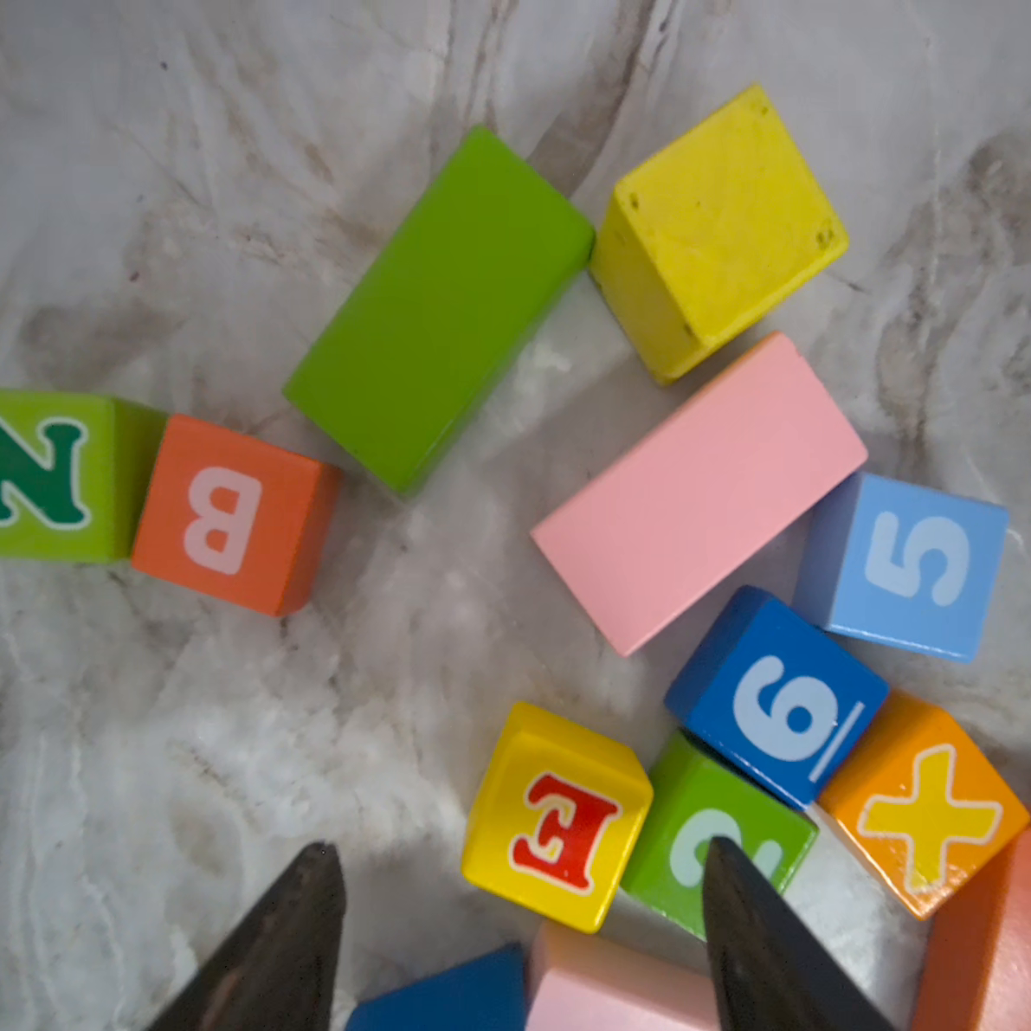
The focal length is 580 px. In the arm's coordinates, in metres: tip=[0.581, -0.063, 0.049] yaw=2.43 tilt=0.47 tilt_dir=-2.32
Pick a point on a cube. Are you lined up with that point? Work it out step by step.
Cube: pixel (905, 546)
Spot straight below the gripper: (523, 840)
Gap right in the image ~ 0.072 m
Gap up in the image ~ 0.049 m
Image right, in the arm's axes = (cos(yaw), sin(yaw)) = (cos(2.43), sin(2.43)) = (-0.757, 0.653)
Image up, in the arm's axes = (-sin(yaw), cos(yaw)) = (-0.653, -0.757)
Move = gap right * image right + gap up * image up = 0.072 * (-0.757, 0.653) + 0.049 * (-0.653, -0.757) = (-0.087, 0.010) m
Goal = tip + move = (0.581, -0.063) + (-0.087, 0.010) = (0.494, -0.053) m
Length of the move = sqrt((-0.087)**2 + 0.010**2) = 0.088 m
Lined up (within 0.02 m)? 0.088 >= 0.02, so no
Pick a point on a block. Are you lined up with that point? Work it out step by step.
Block: pixel (755, 448)
Spot straight below the gripper: (523, 840)
Gap right in the image ~ 0.042 m
Gap up in the image ~ 0.066 m
Image right, in the arm's axes = (cos(yaw), sin(yaw)) = (cos(2.43), sin(2.43)) = (-0.757, 0.653)
Image up, in the arm's axes = (-sin(yaw), cos(yaw)) = (-0.653, -0.757)
Move = gap right * image right + gap up * image up = 0.042 * (-0.757, 0.653) + 0.066 * (-0.653, -0.757) = (-0.075, -0.023) m
Goal = tip + move = (0.581, -0.063) + (-0.075, -0.023) = (0.506, -0.086) m
Length of the move = sqrt((-0.075)**2 + (-0.023)**2) = 0.078 m
Lined up (within 0.02 m)? 0.078 >= 0.02, so no
